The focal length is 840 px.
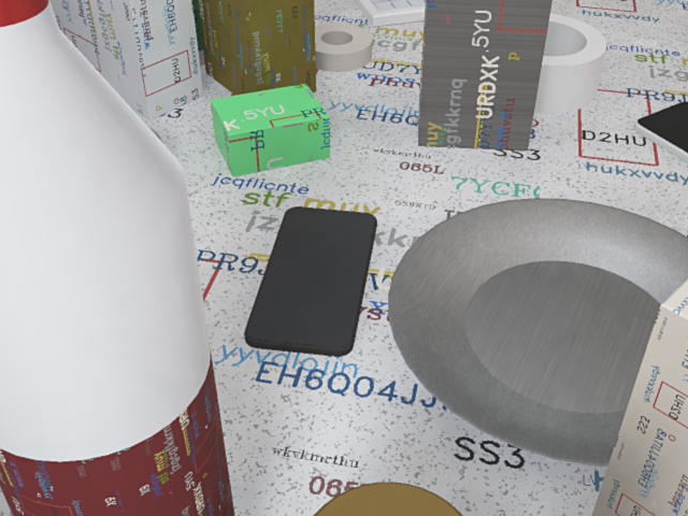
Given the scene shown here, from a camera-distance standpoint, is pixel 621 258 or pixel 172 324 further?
pixel 621 258

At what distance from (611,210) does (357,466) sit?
0.28m

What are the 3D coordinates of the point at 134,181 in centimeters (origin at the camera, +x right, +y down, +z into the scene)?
(-6.1, -2.3, 25.1)

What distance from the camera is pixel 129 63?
731mm

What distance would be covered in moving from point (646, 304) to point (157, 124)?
440 mm

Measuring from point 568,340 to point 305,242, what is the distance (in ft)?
0.65

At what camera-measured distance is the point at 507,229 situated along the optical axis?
0.61m

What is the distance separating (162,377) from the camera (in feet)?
0.94

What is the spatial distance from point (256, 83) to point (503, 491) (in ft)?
1.43

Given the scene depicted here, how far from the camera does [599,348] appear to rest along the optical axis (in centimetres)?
53.4

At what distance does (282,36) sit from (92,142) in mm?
522

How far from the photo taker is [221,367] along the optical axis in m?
0.53

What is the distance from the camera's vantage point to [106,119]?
0.25 metres

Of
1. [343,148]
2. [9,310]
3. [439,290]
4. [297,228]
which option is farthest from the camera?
[343,148]

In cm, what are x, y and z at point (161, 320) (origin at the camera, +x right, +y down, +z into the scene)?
(-5.8, 2.0, 27.3)

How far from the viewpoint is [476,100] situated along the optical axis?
0.69 m

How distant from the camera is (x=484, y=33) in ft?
2.15

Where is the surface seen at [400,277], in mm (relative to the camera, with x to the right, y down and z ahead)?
(38, 13, 561)

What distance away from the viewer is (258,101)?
70.1cm

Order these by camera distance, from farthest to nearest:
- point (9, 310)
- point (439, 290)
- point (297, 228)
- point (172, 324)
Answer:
point (297, 228)
point (439, 290)
point (172, 324)
point (9, 310)

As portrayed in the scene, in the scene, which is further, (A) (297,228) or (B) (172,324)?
(A) (297,228)

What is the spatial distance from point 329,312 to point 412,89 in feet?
1.06
